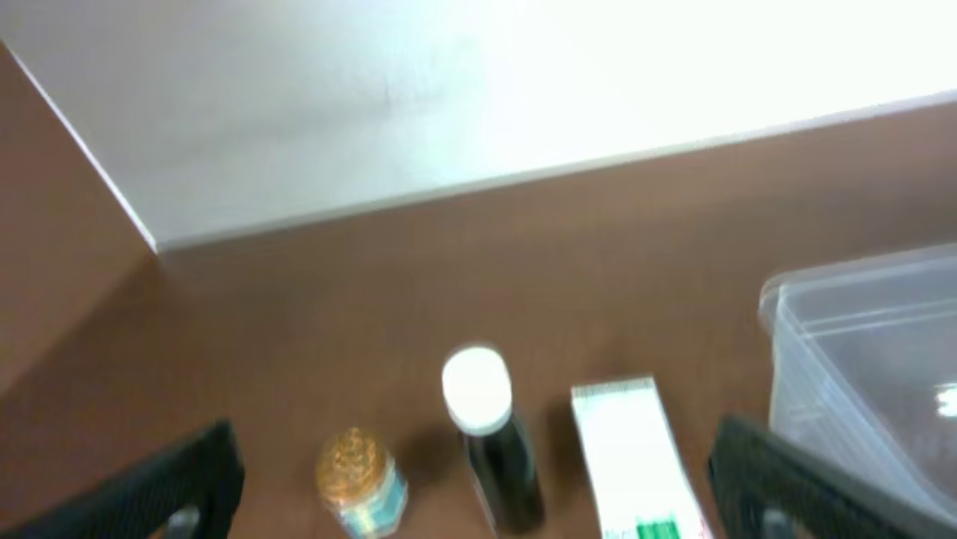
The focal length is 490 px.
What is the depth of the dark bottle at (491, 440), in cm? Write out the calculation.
True size ~ 2.9 cm
Edge pixels: (465, 449), (524, 431)
Size in pixels = sqrt((524 - 465)**2 + (449 - 431)**2) = 62 px
Depth = focal length * true size / size in pixels = 490 * 2.9 / 62 = 22.9 cm
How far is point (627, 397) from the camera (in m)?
0.289
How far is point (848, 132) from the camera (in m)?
0.538
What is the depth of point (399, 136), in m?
0.616
